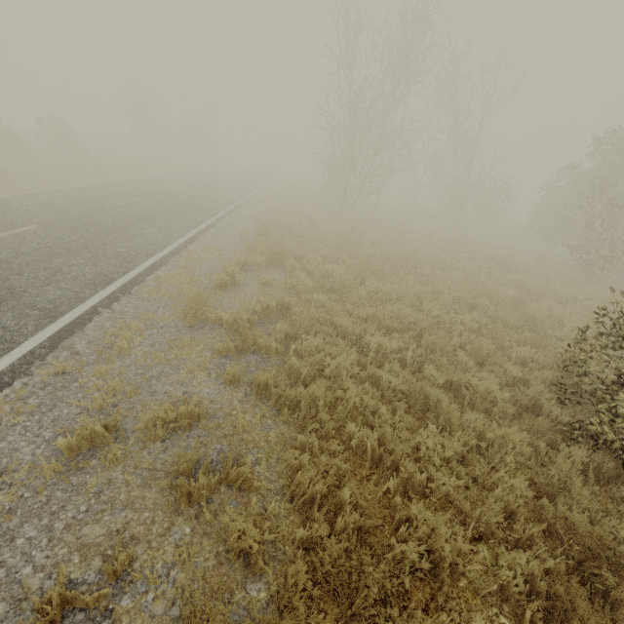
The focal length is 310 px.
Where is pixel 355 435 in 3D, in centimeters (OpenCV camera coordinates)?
(58, 164, 415)

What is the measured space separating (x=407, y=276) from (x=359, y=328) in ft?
16.8

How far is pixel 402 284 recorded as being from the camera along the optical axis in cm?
890

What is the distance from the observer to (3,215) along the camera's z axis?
913 cm

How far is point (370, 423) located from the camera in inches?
175

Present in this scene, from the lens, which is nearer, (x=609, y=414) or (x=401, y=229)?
(x=609, y=414)

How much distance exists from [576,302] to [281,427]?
11.6 meters

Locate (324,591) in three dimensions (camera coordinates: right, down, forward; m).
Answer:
(0.11, 2.48, 2.78)

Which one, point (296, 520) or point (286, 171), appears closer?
point (296, 520)

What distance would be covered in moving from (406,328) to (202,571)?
19.8 ft

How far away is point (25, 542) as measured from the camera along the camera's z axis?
8.58 feet

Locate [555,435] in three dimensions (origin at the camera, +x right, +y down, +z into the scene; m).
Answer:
(3.69, 1.87, 4.73)

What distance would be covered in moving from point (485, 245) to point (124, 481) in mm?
19234

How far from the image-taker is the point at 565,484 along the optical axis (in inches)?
159

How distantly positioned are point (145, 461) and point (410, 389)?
3857 mm

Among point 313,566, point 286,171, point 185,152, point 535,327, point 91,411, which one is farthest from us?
point 286,171

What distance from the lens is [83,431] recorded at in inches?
131

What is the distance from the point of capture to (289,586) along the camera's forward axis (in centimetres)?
235

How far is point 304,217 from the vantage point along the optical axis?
17.1 meters

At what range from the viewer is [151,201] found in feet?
45.9

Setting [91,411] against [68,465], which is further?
[91,411]

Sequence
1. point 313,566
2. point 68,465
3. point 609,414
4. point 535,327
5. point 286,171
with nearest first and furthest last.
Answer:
point 313,566, point 68,465, point 609,414, point 535,327, point 286,171

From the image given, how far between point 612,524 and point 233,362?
16.8ft
